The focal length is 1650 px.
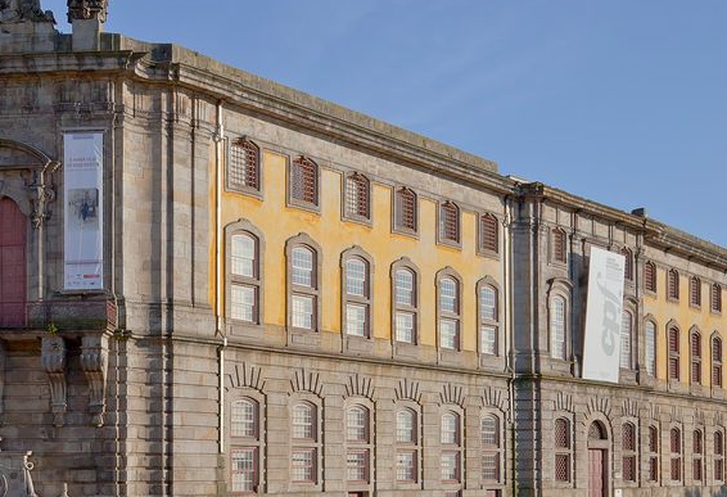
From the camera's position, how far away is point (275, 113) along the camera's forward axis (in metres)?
49.0

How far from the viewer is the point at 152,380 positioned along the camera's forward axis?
144 feet

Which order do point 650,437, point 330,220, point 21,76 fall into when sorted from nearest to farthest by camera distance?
point 21,76
point 330,220
point 650,437

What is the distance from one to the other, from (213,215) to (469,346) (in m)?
16.5

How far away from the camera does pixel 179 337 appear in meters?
44.4

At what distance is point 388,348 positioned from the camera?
54963 millimetres

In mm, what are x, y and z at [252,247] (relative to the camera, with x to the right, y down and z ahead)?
(-3261, -37, 48233)

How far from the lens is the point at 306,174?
51.1 meters

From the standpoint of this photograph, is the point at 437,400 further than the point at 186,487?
Yes

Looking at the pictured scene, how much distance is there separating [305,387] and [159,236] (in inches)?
324

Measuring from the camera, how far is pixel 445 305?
58.6m

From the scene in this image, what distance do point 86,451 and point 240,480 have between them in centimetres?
575

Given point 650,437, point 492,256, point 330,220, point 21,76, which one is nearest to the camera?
point 21,76

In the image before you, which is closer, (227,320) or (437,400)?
(227,320)

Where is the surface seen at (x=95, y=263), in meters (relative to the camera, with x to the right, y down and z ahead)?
(-7.10, 0.41, 43.45)

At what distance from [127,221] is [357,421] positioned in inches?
497

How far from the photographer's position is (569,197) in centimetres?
6516

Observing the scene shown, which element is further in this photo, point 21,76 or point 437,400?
point 437,400

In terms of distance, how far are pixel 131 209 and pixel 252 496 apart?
363 inches

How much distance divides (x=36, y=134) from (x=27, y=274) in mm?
3754

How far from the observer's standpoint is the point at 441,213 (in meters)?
58.5

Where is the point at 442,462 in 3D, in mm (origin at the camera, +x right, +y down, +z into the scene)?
(2753, 7482, 57594)

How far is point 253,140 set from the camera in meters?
48.3
